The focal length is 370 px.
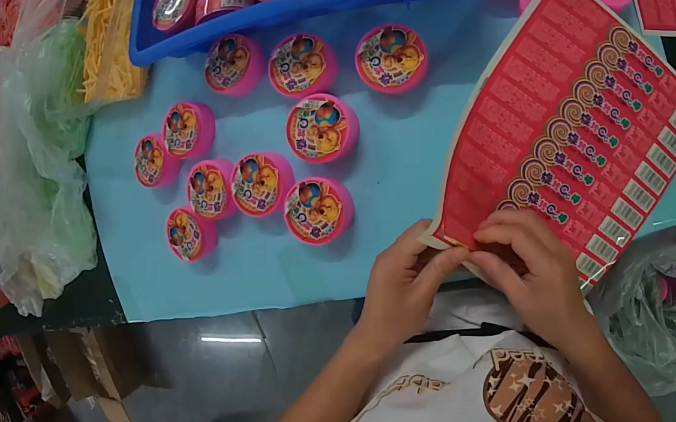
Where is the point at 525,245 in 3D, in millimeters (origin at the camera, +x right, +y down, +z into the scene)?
(132, 25, 237)

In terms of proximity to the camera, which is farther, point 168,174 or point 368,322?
point 168,174

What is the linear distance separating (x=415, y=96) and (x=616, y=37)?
0.644 ft

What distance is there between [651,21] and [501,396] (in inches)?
14.89

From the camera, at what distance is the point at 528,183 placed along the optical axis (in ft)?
0.946

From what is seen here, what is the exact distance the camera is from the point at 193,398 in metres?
1.523

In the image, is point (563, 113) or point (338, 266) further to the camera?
point (338, 266)

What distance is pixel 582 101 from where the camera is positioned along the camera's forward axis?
257mm

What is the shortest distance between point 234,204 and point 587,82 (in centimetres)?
36.0

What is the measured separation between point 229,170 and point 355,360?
0.728 feet

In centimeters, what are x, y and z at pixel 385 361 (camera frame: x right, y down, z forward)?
(3.4, 12.1, 27.9)

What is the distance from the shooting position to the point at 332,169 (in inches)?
14.29

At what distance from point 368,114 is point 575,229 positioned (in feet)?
0.736

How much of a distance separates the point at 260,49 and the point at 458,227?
28.1cm

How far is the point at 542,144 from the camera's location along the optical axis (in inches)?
10.97

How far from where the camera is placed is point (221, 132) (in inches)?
15.77

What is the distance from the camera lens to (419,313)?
27.0 centimetres

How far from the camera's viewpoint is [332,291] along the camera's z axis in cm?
38.9

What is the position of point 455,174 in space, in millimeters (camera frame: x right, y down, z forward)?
(88, -28, 269)

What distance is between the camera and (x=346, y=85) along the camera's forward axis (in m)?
0.344
